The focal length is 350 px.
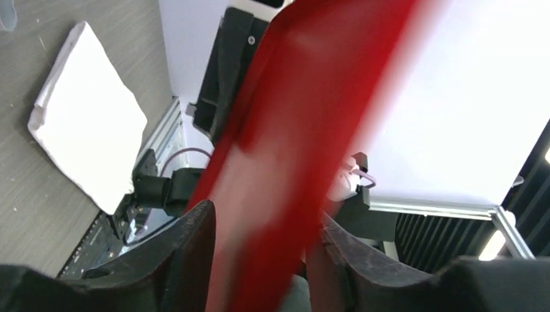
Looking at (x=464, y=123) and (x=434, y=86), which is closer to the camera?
(x=434, y=86)

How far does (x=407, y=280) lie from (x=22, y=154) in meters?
0.431

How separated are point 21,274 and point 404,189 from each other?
1046mm

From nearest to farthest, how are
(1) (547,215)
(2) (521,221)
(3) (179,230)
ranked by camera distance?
(3) (179,230) < (1) (547,215) < (2) (521,221)

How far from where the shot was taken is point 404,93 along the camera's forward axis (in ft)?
2.692

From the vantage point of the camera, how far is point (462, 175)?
96.4 centimetres

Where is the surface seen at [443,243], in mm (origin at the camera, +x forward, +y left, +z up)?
(3599, -1739, -908)

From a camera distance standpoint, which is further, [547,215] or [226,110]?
[547,215]

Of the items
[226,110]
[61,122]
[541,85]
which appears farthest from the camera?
[541,85]

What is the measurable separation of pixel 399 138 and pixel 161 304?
35.19 inches

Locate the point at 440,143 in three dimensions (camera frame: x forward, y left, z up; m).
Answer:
(0.902, -0.425, 0.032)

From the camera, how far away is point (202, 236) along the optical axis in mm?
118

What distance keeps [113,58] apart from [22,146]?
0.775 ft

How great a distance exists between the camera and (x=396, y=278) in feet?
0.216

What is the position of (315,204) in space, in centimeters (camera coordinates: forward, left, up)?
(10.4, -1.2, -1.5)

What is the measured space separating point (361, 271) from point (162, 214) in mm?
773

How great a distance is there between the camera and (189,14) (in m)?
0.747

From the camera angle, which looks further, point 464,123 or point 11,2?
point 464,123

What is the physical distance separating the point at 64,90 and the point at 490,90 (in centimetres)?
85.5

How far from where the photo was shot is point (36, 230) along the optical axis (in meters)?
0.400

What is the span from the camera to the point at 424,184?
3.234ft

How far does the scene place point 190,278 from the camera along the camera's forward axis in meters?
0.102

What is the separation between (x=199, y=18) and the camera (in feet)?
2.472
